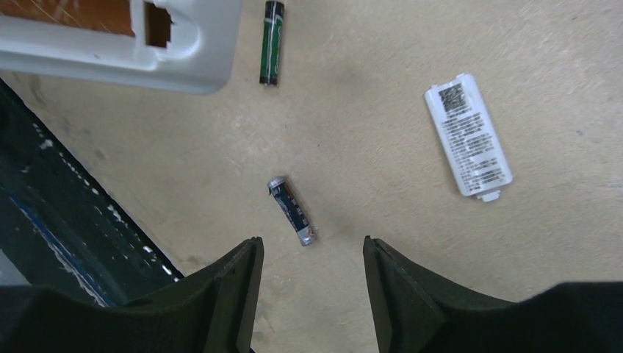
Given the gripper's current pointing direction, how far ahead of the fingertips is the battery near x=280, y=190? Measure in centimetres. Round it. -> 4 cm.
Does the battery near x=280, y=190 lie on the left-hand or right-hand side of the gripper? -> Left.
